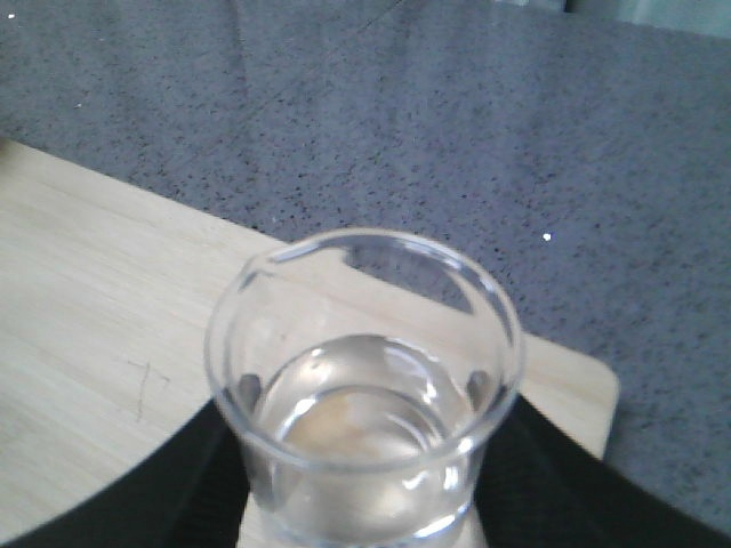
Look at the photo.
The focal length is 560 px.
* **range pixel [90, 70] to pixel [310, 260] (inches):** 13
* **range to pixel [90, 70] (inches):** 14
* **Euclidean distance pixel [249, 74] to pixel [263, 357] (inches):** 11
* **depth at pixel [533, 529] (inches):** 3
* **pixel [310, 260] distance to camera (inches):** 4
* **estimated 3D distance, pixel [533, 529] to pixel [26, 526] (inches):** 5
